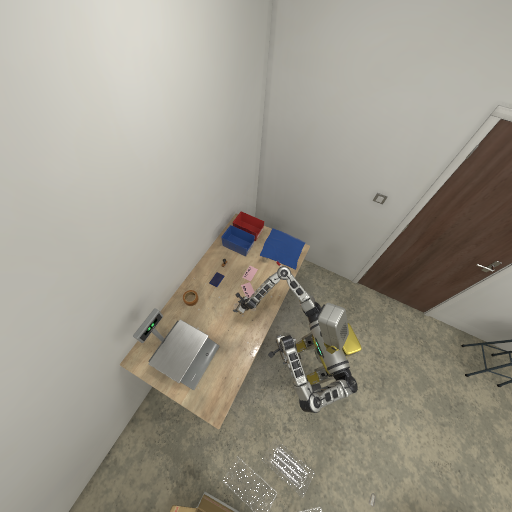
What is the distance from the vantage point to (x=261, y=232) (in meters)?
2.255

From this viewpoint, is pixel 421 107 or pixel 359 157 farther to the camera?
pixel 359 157

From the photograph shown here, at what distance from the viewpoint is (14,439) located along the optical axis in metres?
1.105

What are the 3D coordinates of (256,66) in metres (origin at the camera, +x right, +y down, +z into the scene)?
(0.003, -1.195, 1.601)

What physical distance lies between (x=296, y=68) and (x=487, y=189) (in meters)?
1.478

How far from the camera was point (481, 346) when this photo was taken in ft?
8.211

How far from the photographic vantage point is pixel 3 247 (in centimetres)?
75.0

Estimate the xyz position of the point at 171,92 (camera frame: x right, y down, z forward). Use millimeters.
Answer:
(-357, -691, 1073)

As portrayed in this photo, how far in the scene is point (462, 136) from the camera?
151.2 centimetres

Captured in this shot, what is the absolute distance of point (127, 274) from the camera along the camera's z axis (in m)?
1.323

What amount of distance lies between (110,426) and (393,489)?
229.0cm

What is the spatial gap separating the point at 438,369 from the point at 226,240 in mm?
2500

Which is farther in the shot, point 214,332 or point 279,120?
point 279,120

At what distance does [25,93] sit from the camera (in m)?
0.646

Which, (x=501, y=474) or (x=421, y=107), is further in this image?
(x=501, y=474)

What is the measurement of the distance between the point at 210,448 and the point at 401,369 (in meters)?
1.950

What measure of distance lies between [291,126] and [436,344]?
2.658m

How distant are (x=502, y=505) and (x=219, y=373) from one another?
2.572 meters

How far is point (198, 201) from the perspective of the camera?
65.53 inches

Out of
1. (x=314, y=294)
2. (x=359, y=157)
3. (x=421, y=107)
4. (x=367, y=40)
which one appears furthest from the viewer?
(x=314, y=294)

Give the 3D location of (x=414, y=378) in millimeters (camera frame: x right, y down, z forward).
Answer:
(1569, 1213, 2513)

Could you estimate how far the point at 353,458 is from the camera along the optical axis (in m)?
2.144

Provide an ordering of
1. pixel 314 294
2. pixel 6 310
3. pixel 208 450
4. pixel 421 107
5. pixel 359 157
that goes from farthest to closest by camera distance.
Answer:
pixel 314 294
pixel 208 450
pixel 359 157
pixel 421 107
pixel 6 310
